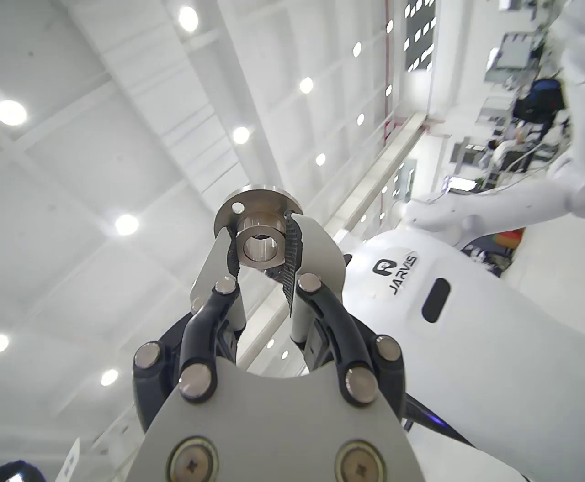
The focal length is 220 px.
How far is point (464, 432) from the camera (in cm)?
23.5
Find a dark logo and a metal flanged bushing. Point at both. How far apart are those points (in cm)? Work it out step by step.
Dark logo: at (382, 268), depth ≈ 32.8 cm
Metal flanged bushing: at (252, 211), depth ≈ 13.6 cm
Difference across the image ≈ 18.7 cm
Depth difference = 32.8 - 13.6 = 19.2 cm
Total distance = √(difference across the image² + depth difference²) = √(18.7² + 19.2²) = 26.8 cm
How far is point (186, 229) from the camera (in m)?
3.87
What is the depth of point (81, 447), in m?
3.50
